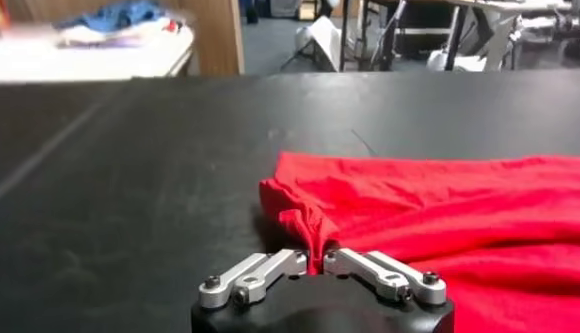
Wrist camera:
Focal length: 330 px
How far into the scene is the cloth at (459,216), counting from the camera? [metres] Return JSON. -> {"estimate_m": 0.232}
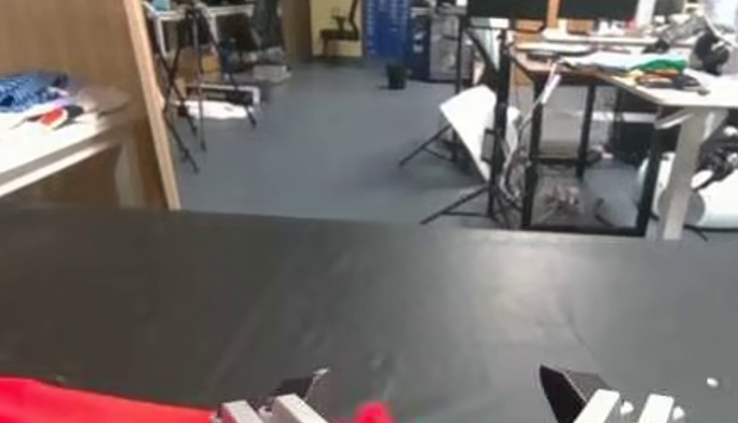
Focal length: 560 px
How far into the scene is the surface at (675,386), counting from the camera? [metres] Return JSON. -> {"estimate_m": 0.375}
